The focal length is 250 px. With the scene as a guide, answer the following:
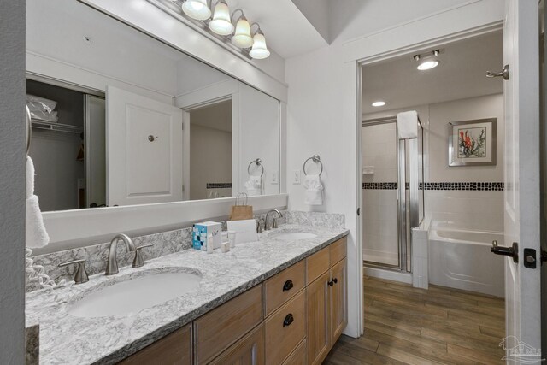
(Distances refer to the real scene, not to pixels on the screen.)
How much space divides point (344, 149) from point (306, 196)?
47 cm

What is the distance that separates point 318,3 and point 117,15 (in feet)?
4.59

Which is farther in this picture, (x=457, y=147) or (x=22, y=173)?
(x=457, y=147)

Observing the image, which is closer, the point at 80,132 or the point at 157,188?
the point at 80,132

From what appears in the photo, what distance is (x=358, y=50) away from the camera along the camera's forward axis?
6.17 ft

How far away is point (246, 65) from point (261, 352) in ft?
5.67

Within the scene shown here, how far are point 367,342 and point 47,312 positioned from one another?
192 cm

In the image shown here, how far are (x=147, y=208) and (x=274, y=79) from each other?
1462mm

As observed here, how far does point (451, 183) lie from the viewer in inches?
140

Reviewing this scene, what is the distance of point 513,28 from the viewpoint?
36.6 inches

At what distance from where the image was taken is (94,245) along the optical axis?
39.5 inches

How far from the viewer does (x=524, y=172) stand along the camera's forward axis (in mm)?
784

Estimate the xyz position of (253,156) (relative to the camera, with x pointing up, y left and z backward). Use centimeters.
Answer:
(20, 16, -196)

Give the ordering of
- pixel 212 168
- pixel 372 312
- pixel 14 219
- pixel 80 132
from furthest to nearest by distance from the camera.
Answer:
pixel 372 312 > pixel 212 168 > pixel 80 132 > pixel 14 219

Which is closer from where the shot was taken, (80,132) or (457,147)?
(80,132)

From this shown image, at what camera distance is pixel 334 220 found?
1.97m

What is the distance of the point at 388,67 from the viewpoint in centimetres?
246

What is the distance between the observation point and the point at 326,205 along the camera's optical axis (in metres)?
2.04

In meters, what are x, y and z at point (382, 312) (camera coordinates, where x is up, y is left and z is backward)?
(-1.16, -0.97, -2.26)

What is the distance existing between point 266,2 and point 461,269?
3070 mm

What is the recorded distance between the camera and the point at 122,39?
115cm

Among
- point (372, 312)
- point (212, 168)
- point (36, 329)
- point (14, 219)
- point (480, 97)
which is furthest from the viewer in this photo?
point (480, 97)

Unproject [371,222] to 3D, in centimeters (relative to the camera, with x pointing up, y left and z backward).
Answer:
(-59, -143, -372)
